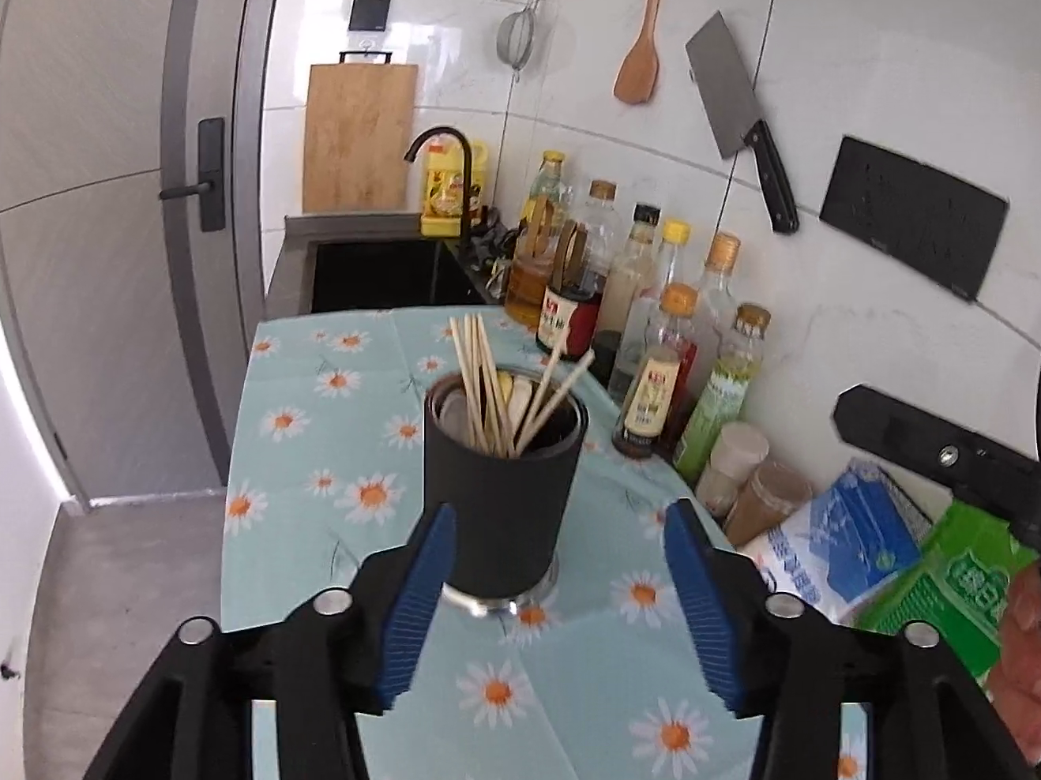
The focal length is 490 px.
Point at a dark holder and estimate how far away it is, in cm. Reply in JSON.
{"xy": [509, 504], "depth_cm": 29.6}
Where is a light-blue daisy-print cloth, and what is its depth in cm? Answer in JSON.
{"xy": [561, 736], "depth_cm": 27.8}
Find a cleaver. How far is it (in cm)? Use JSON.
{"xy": [724, 84], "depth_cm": 45.9}
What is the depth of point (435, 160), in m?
1.038
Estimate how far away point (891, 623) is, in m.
0.307
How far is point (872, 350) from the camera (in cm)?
37.4
